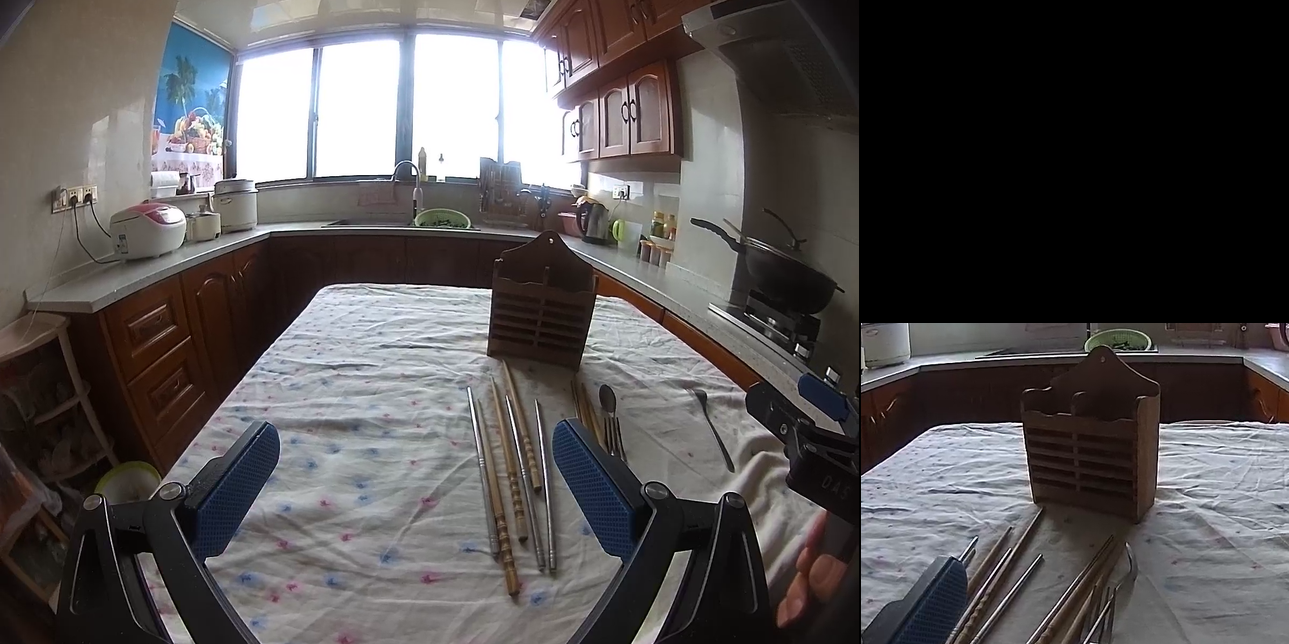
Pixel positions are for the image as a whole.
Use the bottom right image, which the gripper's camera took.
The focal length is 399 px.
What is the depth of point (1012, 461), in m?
0.603
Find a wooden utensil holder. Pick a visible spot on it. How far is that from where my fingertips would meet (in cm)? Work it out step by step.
Where the fingertips would meet: pixel (1133, 554), depth ≈ 12.9 cm
Wooden utensil holder: pixel (1091, 447), depth ≈ 42.6 cm
Forward = object depth - fingertip depth = 42.6 - 12.9 = 29.7 cm
Right of the fingertips ≈ -4.2 cm
Down from the fingertips ≈ -3.3 cm
Total distance = sqrt(forward^2 + right^2 + down^2) = sqrt(29.7^2 + (-4.2)^2 + (-3.3)^2) = 30.2 cm
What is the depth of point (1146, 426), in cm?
41.7
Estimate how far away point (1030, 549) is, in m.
0.381
